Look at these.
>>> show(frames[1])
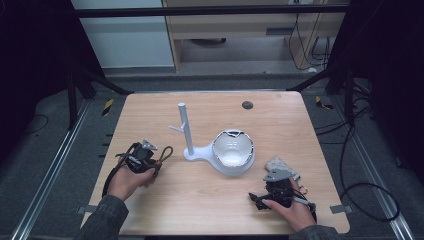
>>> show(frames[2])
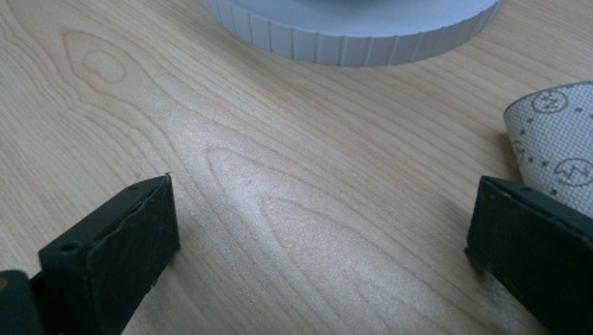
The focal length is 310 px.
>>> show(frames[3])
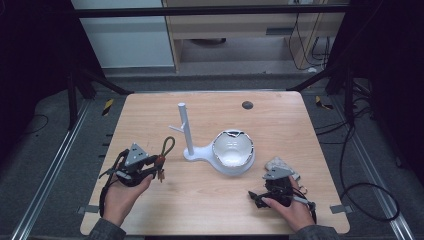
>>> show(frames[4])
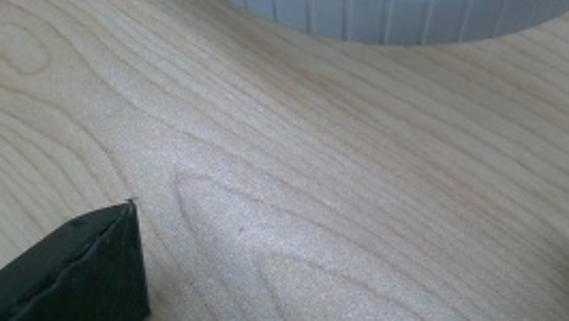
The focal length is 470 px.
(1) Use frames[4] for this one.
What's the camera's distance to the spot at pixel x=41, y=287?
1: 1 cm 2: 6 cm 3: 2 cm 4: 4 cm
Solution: 2
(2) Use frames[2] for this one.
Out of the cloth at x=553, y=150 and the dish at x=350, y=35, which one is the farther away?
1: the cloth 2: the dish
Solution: 2
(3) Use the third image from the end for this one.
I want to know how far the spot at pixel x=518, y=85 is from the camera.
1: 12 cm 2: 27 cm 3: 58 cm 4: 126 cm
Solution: 1
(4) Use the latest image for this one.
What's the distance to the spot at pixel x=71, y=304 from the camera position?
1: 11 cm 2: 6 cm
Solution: 2
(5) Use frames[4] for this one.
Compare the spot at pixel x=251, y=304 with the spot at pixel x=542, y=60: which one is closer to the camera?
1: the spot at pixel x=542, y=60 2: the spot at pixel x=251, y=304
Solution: 2
